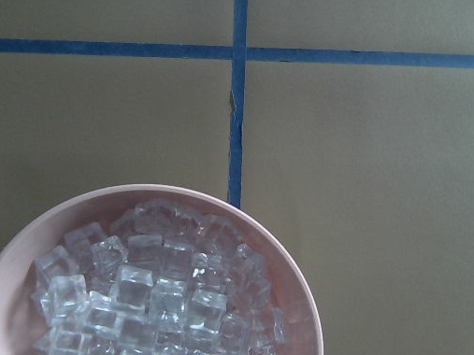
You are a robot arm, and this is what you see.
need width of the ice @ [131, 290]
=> 2.3 cm
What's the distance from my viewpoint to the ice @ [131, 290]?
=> 27.0 cm
